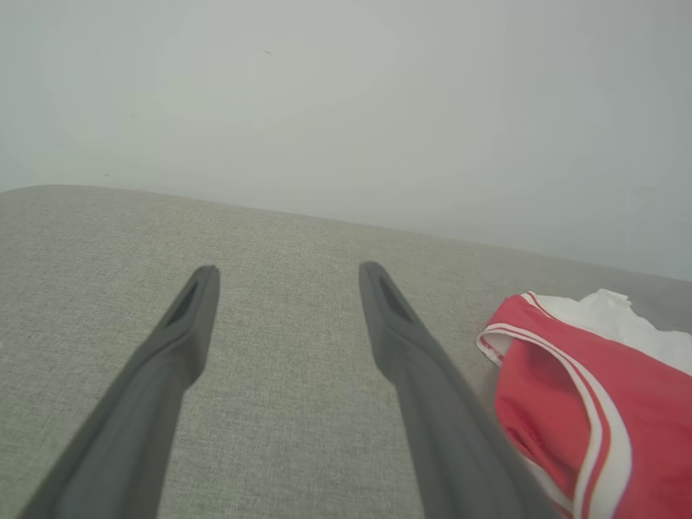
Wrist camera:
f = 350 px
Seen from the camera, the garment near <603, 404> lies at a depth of 7.8 inches.
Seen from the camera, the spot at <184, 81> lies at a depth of 19.7 inches.
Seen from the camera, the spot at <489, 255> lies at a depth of 16.7 inches.
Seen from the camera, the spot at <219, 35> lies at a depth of 18.6 inches.
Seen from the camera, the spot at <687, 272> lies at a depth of 28.3 inches.
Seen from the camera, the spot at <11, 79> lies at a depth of 18.9 inches.
